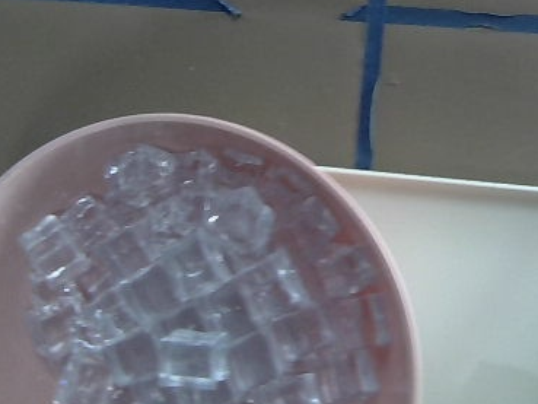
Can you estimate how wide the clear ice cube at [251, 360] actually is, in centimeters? 2.2
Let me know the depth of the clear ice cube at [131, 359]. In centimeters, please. 31.5
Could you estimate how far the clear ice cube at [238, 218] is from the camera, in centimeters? 31.1
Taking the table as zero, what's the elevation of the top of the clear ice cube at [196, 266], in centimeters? 6.0
